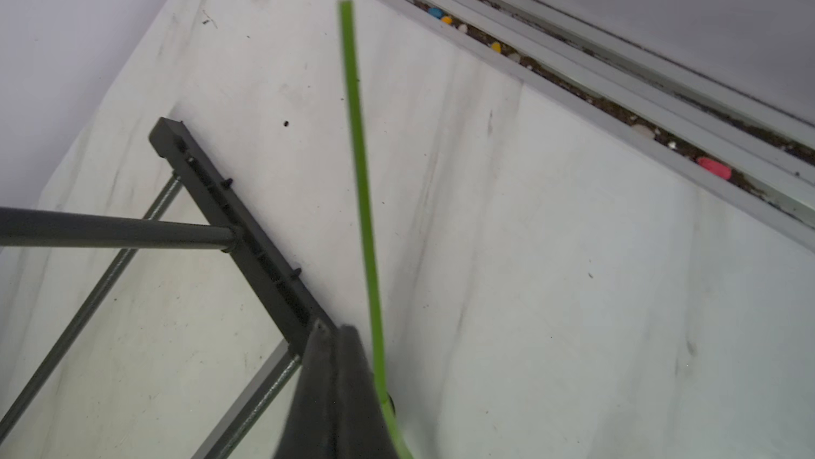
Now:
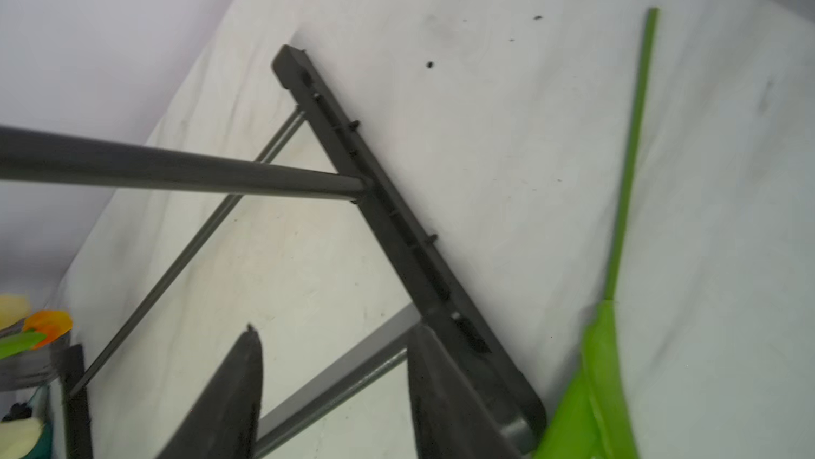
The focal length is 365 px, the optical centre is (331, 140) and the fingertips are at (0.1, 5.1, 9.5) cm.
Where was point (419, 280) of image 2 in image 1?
[285, 312]
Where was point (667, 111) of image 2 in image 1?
[441, 140]
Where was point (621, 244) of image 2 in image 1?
[426, 244]
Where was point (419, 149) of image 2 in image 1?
[282, 195]
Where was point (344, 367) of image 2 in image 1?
[226, 421]
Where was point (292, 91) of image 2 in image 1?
[168, 159]
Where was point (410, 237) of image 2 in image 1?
[275, 273]
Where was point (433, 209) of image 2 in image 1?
[296, 245]
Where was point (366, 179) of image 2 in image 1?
[236, 228]
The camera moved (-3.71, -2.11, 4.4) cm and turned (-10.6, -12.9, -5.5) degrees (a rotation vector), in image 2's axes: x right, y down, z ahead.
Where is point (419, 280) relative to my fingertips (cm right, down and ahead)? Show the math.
Match in image 1: (285, 312)
Lens distortion: small
With the camera's turn undone = (285, 312) rotated by (10.6, 12.9, 5.5) degrees = (356, 233)
Parallax in x = 356 - 419 = -63 px
Pixels from centre = 356 - 331 = 25 px
Depth = (focal length · move right - pixels from centre · move ahead) / parallax = (365 · (-3.71) - 25 · 4.4) / (-63) = (-1354.15 - 110) / (-63) = -1464.15 / (-63) = 23.2 cm
Right of the camera ≈ 5.6 cm
Down from the camera ≈ 8.3 cm
From the fingertips = (right, down, depth) - fingertips = (5.6, 8.3, 23.2) - (0.1, 5.1, 9.5) = (5.5, 3.2, 13.7) cm
Between the fingers? no
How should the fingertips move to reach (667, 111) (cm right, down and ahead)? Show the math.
Match in image 1: (441, 140)
Lens distortion: small
With the camera's turn undone = (441, 140) rotated by (10.6, 12.9, 5.5) degrees = (545, 84)
Parallax in x = 545 - 667 = -122 px
Pixels from centre = 545 - 331 = 214 px
Depth = (focal length · move right - pixels from centre · move ahead) / parallax = (365 · (-3.71) - 214 · 4.4) / (-122) = (-1354.15 - 941.6) / (-122) = -2295.75 / (-122) = 18.8 cm
Right of the camera ≈ 17.4 cm
Down from the camera ≈ -1.3 cm
From the fingertips = (right, down, depth) - fingertips = (17.4, -1.3, 18.8) - (0.1, 5.1, 9.5) = (17.3, -6.4, 9.3) cm
Between the fingers? no
